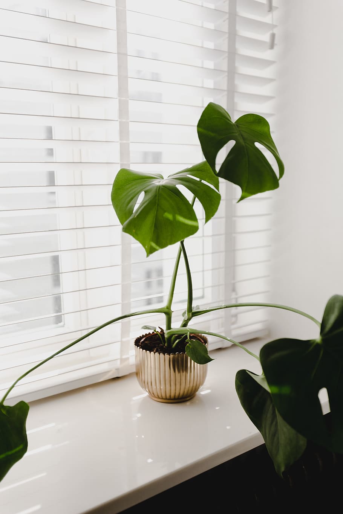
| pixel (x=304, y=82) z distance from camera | 63.8 inches |
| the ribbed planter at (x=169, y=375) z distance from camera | 52.8 inches |
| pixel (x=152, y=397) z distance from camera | 55.8 inches |
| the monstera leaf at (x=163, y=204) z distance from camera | 42.4 inches |
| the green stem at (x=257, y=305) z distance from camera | 51.0 inches |
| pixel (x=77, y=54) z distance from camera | 52.3 inches |
